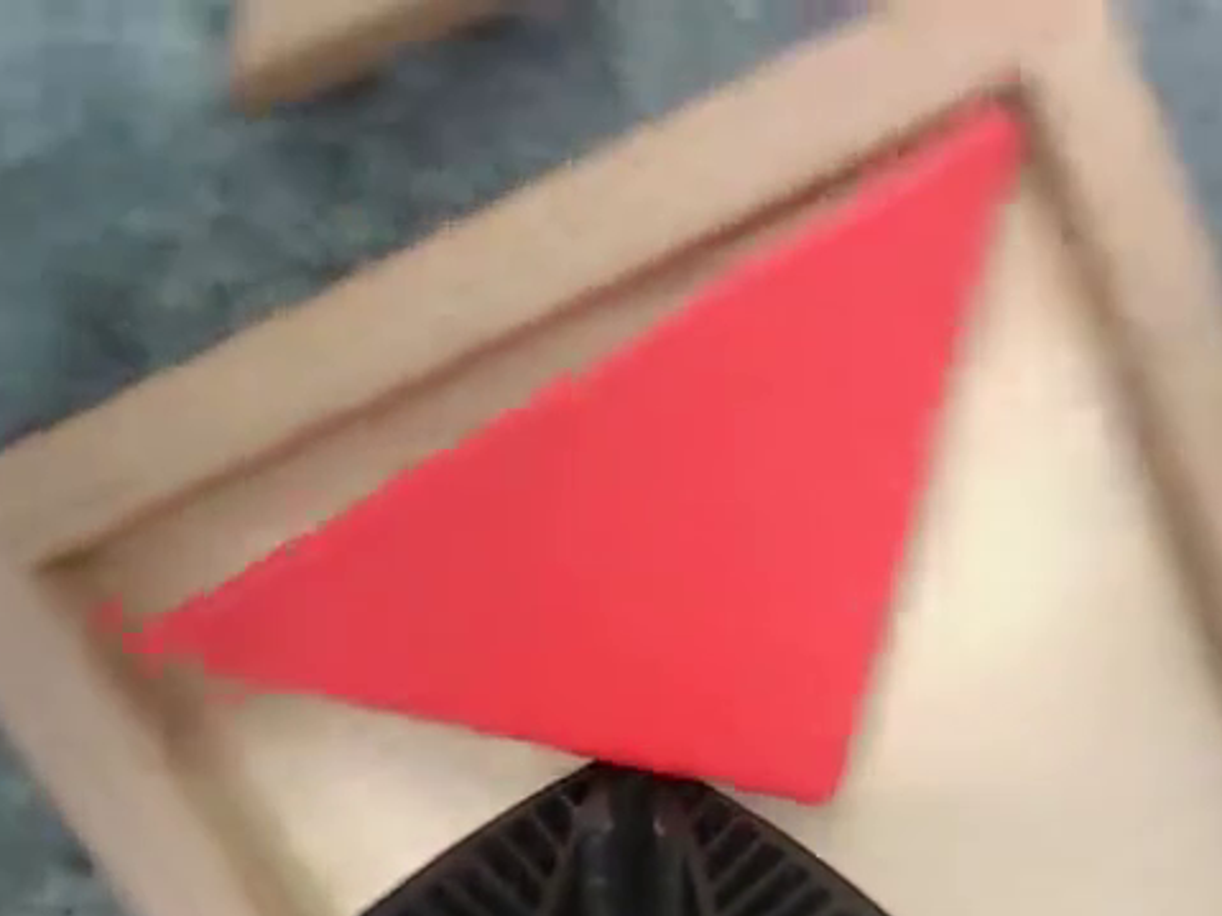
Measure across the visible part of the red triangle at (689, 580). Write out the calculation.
Real size: about 5.1 cm
Edge pixels: (567, 378), (820, 798)
Apparent size = sqrt((820 - 567)^2 + (798 - 378)^2) = 490 px
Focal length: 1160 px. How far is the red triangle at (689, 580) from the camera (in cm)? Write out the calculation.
Distance from the camera = focal length * real size / apparent size = 1160 * 5.1 / 490 = 12.1 cm
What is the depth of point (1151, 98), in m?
0.119
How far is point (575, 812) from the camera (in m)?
0.115
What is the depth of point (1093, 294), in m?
0.120
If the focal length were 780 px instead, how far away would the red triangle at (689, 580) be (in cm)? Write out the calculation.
Distance from the camera = focal length * real size / apparent size = 780 * 5.1 / 490 = 8.1 cm
